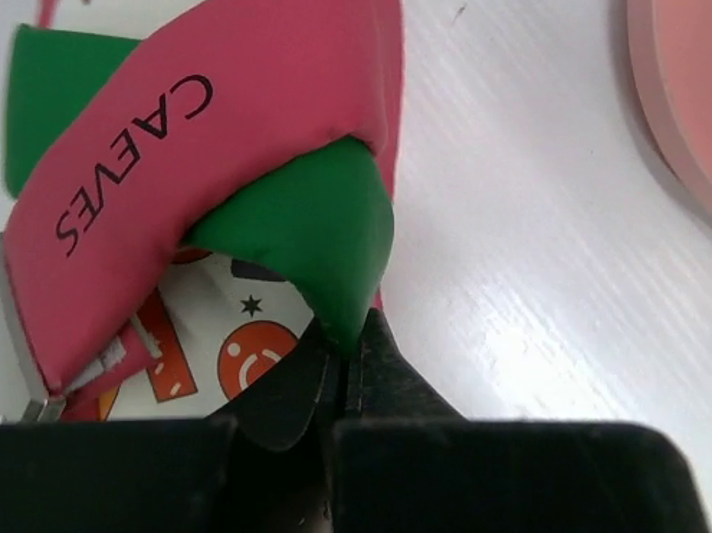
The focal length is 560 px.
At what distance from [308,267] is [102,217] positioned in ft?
0.148

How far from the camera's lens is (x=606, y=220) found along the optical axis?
0.202 meters

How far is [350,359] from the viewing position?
10.5 cm

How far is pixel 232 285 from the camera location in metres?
0.148

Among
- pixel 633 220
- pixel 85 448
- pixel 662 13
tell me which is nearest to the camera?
pixel 85 448

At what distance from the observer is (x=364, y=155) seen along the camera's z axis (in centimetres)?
12.4

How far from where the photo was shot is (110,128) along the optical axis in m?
0.120

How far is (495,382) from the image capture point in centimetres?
20.7

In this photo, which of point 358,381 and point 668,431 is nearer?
point 358,381

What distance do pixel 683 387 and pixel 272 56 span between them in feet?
0.642

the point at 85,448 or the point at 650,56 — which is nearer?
the point at 85,448

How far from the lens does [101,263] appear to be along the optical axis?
0.390ft

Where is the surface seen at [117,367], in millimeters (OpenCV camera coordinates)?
(-55, 23, 131)

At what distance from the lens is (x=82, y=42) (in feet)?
0.470

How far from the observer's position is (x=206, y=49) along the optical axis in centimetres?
11.4

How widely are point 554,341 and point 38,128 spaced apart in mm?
178

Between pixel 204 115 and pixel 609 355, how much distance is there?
0.170m

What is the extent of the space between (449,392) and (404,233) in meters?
0.061

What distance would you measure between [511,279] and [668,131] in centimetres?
7.2

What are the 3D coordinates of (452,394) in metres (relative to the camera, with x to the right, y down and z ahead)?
(0.036, 0.047, 0.207)

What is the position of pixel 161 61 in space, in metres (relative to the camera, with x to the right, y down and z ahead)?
(-0.041, -0.043, 0.118)

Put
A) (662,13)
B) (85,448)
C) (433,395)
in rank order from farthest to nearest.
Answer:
1. (662,13)
2. (433,395)
3. (85,448)

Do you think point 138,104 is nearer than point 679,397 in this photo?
Yes
